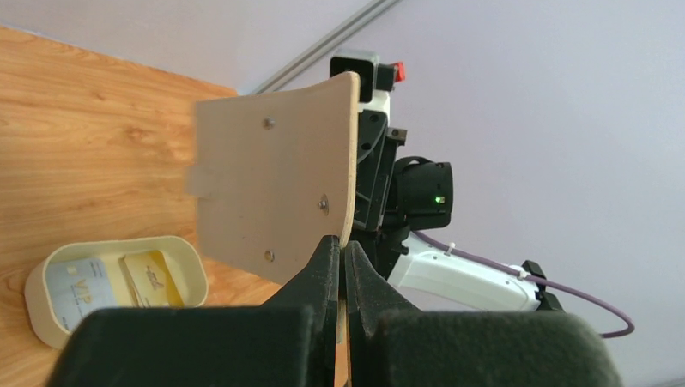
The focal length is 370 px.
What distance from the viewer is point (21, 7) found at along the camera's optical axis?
1.532ft

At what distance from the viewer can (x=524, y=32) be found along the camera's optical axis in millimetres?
769

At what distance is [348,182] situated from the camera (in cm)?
14.0

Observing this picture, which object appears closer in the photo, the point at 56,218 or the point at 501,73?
the point at 56,218

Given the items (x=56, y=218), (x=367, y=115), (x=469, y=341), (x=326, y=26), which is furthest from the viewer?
(x=326, y=26)

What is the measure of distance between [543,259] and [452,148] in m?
0.313

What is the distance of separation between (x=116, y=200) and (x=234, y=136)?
1.324ft

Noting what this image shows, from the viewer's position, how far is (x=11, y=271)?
0.360m

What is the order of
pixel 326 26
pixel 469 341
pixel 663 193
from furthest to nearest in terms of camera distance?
pixel 326 26 > pixel 663 193 > pixel 469 341

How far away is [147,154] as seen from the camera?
581 mm

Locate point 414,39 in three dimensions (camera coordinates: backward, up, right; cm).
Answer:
(-85.2, 35.4, 16.5)

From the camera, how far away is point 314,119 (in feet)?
0.485

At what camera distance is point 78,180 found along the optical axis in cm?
46.4

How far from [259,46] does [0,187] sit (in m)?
0.558

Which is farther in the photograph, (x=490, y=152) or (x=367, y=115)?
(x=490, y=152)

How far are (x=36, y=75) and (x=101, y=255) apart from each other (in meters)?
0.262

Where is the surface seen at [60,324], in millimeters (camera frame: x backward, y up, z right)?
(-361, -129, -277)

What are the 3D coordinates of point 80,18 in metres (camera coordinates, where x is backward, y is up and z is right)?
(-0.522, 0.247, -0.369)

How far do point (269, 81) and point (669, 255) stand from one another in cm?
96.9

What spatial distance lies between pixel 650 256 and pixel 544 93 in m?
0.390

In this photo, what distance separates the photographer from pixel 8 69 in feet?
1.496

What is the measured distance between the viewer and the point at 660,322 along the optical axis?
732 millimetres

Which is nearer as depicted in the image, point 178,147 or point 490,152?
point 178,147
